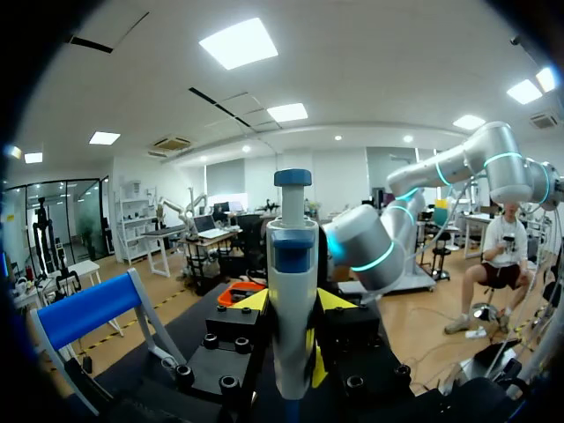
How much distance separates the camera from the spot at pixel (376, 159)?
A. 7.62 metres
B. 18.78 metres
C. 4.85 metres
D. 11.96 metres
=> C
Which is farther out, the spot at pixel (253, 160) or the spot at pixel (414, 351)?
A. the spot at pixel (414, 351)
B. the spot at pixel (253, 160)
=> B
distance camera the spot at pixel (351, 111)
A. 0.47 metres
B. 0.85 metres
C. 1.53 metres
D. 2.77 metres
=> D
Between the spot at pixel (308, 153) and the spot at pixel (359, 254), which is further from where the shot was taken?
A. the spot at pixel (359, 254)
B. the spot at pixel (308, 153)
=> B
How far back from the lens is the spot at pixel (421, 158)?
A. 2.09 metres
B. 4.50 metres
C. 0.97 metres
=> B
In three-dimensional space, how far apart are the spot at pixel (421, 158) and the spot at pixel (359, 254)?
A. 9.81 metres
B. 6.05 metres
=> B
how far is the spot at pixel (376, 159) from the spot at pixel (308, 153) in real life
A. 0.98 metres
B. 4.10 metres
C. 0.48 metres
D. 2.00 metres
=> D
